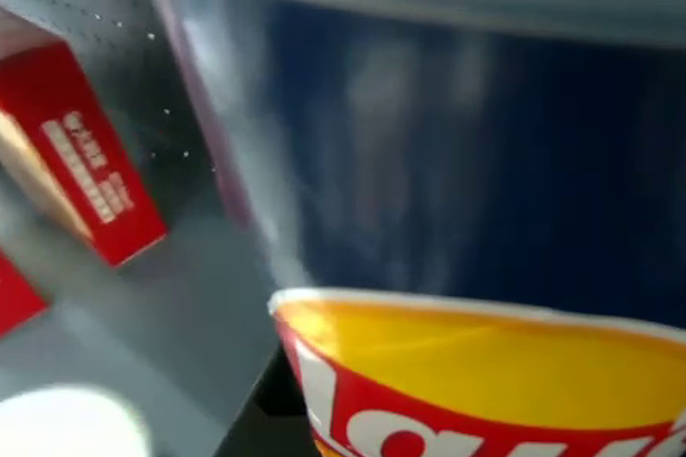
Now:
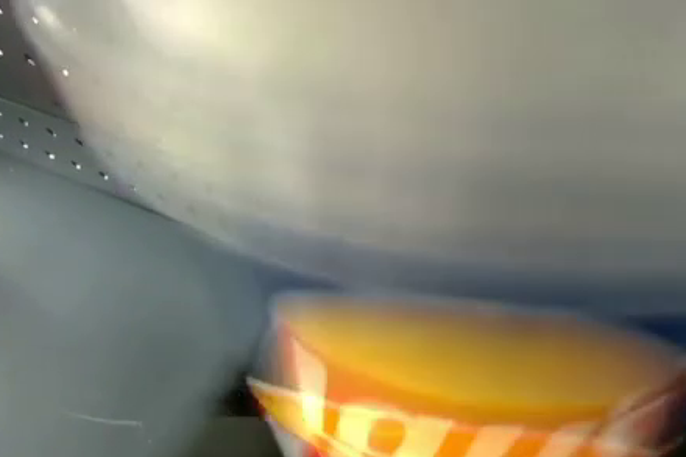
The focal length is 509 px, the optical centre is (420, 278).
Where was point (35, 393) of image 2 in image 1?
[247, 363]
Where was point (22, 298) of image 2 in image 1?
[234, 298]
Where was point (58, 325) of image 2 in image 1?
[258, 319]
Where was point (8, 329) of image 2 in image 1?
[227, 318]
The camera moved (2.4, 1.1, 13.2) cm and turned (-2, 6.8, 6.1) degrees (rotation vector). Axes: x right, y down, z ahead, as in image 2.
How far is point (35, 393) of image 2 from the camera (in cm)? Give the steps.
Same point in image 1: (247, 363)
Lens distortion: small
Without the rotation = (247, 363) rotated by (2, -6.8, -6.1) degrees = (188, 370)
Parallax in x = 188 − 35 = 153 px
Pixels from centre = 188 − 420 = -232 px
Depth = (focal length × move right − pixels from centre × move ahead) / parallax = (509 × 2.4 − (-232) × 13.2) / 153 = (1221.6 − (-3062.4)) / 153 = 4284 / 153 = 28.0 cm
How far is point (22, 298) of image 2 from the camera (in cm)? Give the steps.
Same point in image 1: (234, 298)
Lens distortion: small
Without the rotation = (234, 298) rotated by (2, -6.8, -6.1) degrees = (165, 305)
Parallax in x = 165 − 22 = 143 px
Pixels from centre = 165 − 420 = -255 px
Depth = (focal length × move right − pixels from centre × move ahead) / parallax = (509 × 2.4 − (-255) × 13.2) / 143 = (1221.6 − (-3366)) / 143 = 4587.6 / 143 = 32.1 cm
